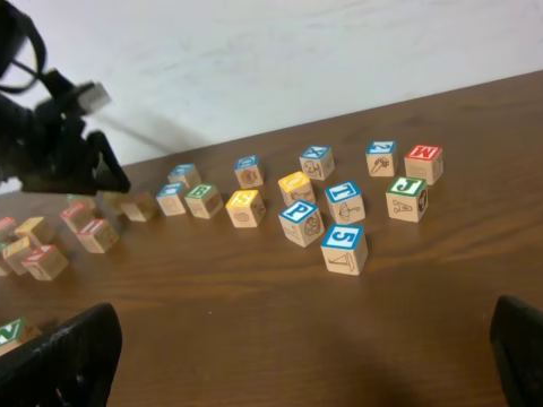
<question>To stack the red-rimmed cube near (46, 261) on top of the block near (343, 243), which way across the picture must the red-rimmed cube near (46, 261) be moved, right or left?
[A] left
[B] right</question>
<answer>[B] right</answer>
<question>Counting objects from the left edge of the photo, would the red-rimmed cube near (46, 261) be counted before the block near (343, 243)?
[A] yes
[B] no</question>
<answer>[A] yes</answer>
